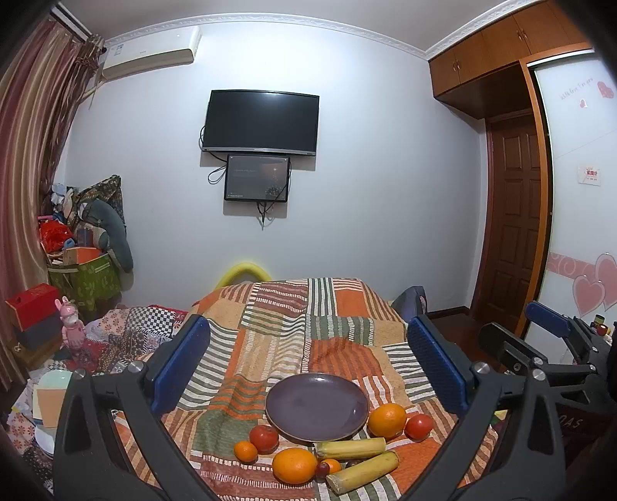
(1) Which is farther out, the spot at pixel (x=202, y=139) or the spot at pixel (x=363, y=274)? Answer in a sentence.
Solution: Comparing how far the spot at pixel (x=202, y=139) and the spot at pixel (x=363, y=274) are from the camera, the farther is the spot at pixel (x=363, y=274).
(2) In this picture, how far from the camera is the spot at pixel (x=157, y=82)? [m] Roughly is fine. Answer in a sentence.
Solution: The estimated depth of the spot at pixel (x=157, y=82) from the camera is 1.1 metres.
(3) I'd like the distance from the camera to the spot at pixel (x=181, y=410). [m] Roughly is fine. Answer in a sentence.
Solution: Measured from the camera, the spot at pixel (x=181, y=410) is 0.3 metres away.
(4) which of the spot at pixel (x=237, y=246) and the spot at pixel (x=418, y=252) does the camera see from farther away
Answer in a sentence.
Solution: Of the spot at pixel (x=237, y=246) and the spot at pixel (x=418, y=252), the more remote from the camera is the spot at pixel (x=418, y=252).
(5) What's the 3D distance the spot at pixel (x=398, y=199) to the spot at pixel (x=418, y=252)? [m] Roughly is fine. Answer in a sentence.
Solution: The actual distance between the spot at pixel (x=398, y=199) and the spot at pixel (x=418, y=252) is close to 0.5 metres.
